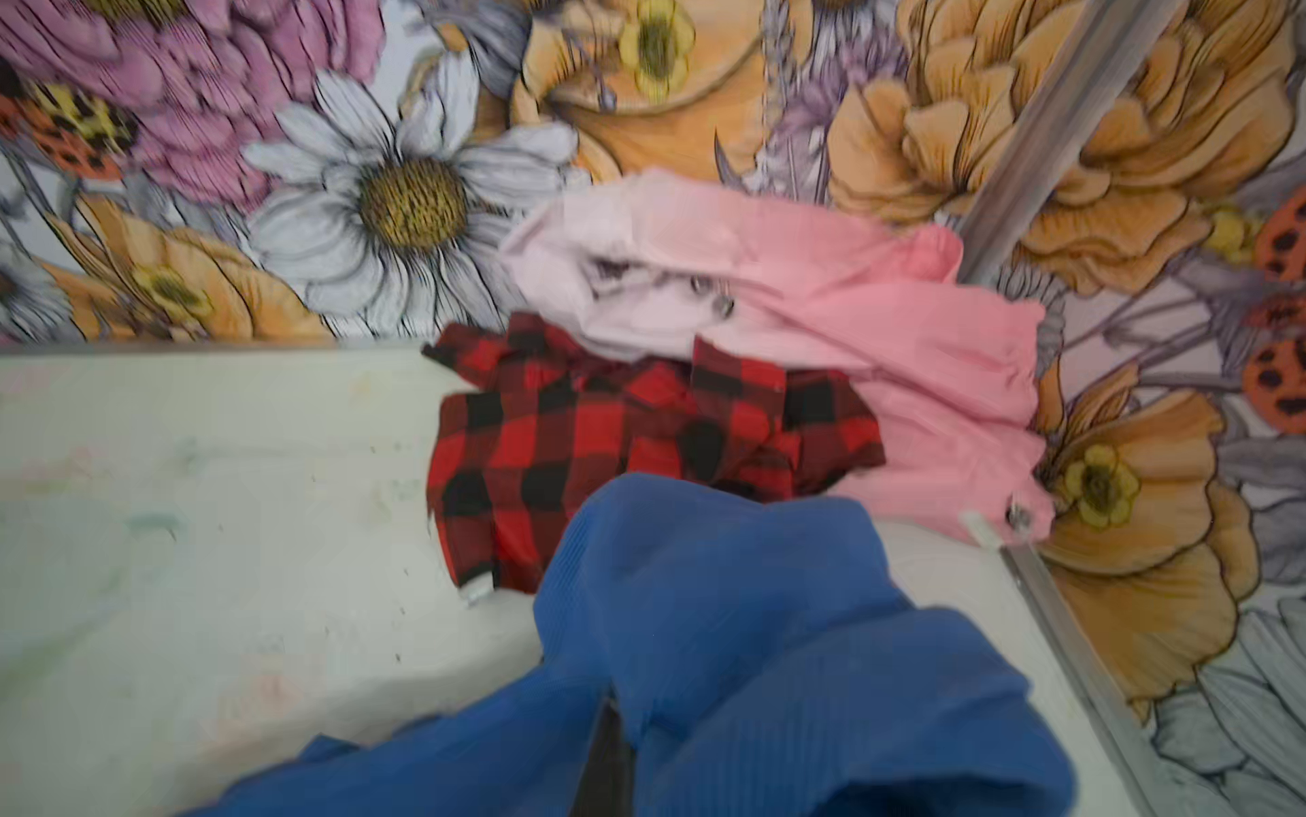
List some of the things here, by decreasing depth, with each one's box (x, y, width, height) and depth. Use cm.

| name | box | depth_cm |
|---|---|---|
| pink white jacket | [501, 172, 552, 369] | 34.8 |
| red black plaid shirt | [423, 313, 462, 279] | 34.2 |

